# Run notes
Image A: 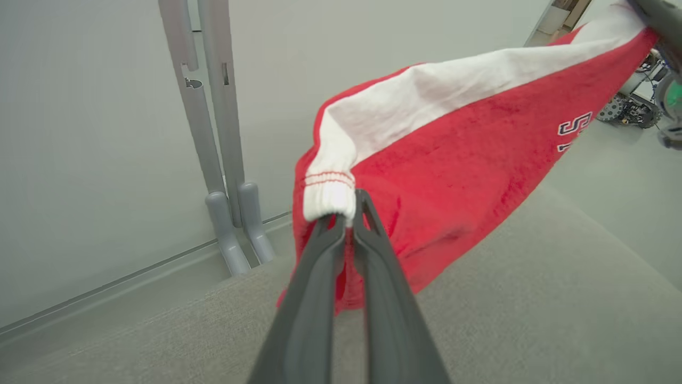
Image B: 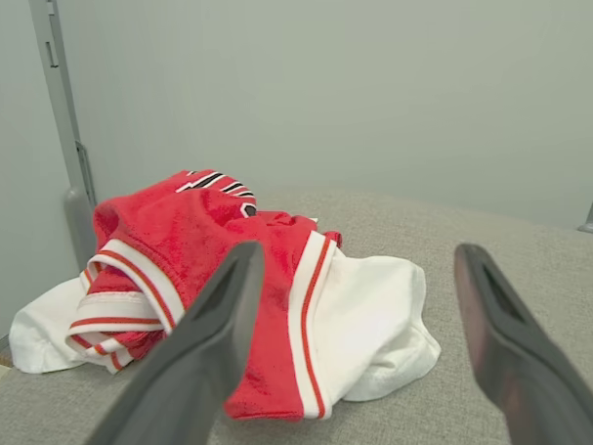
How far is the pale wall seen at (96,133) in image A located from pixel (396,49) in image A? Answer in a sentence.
A straight line from the pale wall seen at (96,133) in image A to pixel (396,49) in image A would be 0.539 m long.
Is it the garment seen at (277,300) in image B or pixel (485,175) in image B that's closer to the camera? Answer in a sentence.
Out of the garment seen at (277,300) in image B and pixel (485,175) in image B, closest to the camera is the garment seen at (277,300) in image B.
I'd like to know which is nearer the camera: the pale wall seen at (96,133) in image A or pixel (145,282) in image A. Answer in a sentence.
The nearer to the camera, of the pale wall seen at (96,133) in image A and pixel (145,282) in image A, is the pale wall seen at (96,133) in image A.
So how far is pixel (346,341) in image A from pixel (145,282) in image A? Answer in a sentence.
The real-world distance between pixel (346,341) in image A and pixel (145,282) in image A is approximately 0.556 m.
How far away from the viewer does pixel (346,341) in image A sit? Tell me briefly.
Pixel (346,341) in image A sits 0.254 m from the camera.
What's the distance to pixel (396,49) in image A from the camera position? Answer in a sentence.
Measured from the camera, pixel (396,49) in image A is 0.541 m away.
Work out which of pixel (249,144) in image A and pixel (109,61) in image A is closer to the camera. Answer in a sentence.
Measured from the camera, the closer of pixel (249,144) in image A and pixel (109,61) in image A is pixel (109,61) in image A.
